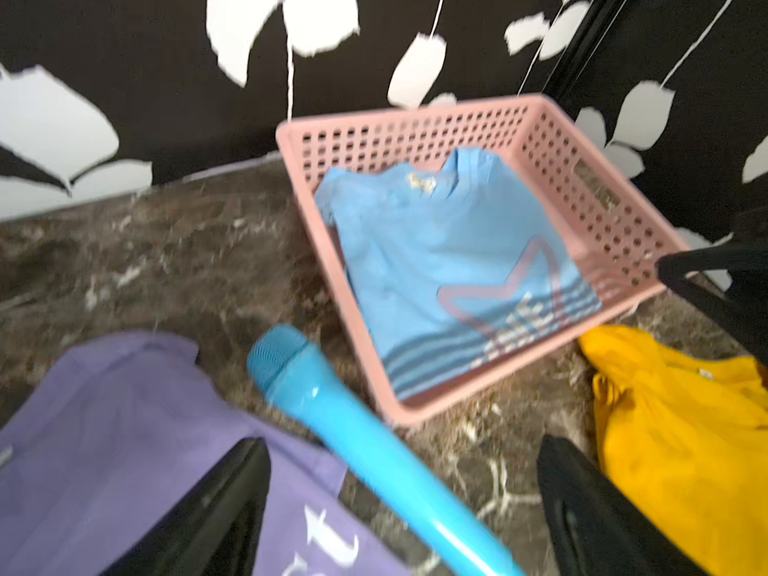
**Side of the light blue t-shirt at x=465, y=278 with respect to the end effector: left or right?
A. left
B. right**
B. right

**How far does the arm still need to advance before the fingertips are even with the yellow shirt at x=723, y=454?
A. 0.26 meters
B. 0.04 meters
C. 0.14 meters
D. 0.07 meters**
C. 0.14 meters

**How far do the fingertips need to slide left or right to match up with the pink basket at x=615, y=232?
A. 0.23 meters to the left
B. 0.23 meters to the right**
B. 0.23 meters to the right

**Which way is the blue microphone from the fingertips, left or right, and how far?
A. 0.08 meters to the left
B. 0.08 meters to the right**
A. 0.08 meters to the left

**Up or down, going by the wrist camera, to point the end effector at the yellow shirt?
A. down
B. up**
A. down

